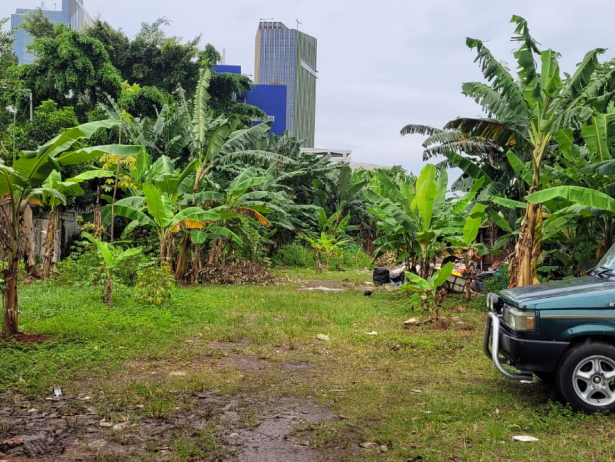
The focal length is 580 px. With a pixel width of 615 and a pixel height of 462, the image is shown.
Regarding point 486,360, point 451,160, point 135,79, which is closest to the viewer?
point 486,360

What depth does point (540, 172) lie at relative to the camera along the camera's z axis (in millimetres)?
10090

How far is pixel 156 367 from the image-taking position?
21.0ft

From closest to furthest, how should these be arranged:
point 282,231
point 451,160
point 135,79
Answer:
point 451,160 → point 282,231 → point 135,79

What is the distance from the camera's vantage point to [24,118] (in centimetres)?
2024

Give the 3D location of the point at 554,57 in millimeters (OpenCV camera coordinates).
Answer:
(4071, -2854, 9535)

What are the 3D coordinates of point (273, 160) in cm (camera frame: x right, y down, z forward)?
(-98, -204, 1687)

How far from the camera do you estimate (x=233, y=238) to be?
46.2 feet

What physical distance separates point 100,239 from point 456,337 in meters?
7.80

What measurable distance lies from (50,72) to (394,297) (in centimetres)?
2056

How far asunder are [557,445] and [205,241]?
12455 mm

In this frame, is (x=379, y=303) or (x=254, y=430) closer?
(x=254, y=430)

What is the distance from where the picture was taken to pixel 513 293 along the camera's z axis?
5.53 metres

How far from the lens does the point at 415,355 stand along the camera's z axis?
7.29 m

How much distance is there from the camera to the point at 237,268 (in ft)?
51.1

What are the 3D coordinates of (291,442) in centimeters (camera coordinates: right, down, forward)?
(-12, 153, 423)

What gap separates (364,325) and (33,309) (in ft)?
17.0

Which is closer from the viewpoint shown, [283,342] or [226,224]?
[283,342]

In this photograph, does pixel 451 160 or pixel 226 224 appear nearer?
pixel 451 160

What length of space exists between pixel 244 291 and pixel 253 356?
636cm

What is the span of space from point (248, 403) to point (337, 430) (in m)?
1.03

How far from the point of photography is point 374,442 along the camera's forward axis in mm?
4256

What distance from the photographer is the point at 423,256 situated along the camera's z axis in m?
12.4
